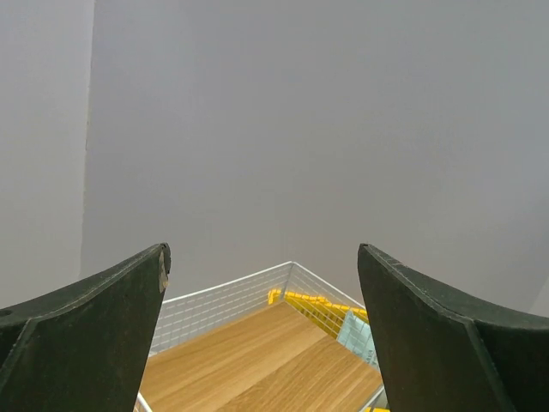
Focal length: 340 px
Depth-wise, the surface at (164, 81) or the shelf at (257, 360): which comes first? The shelf at (257, 360).
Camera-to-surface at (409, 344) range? 9.2 cm.
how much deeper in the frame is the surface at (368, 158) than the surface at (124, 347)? 65.1 cm.
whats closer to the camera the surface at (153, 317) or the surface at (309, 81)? The surface at (153, 317).
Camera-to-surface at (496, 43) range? 69.2 cm.
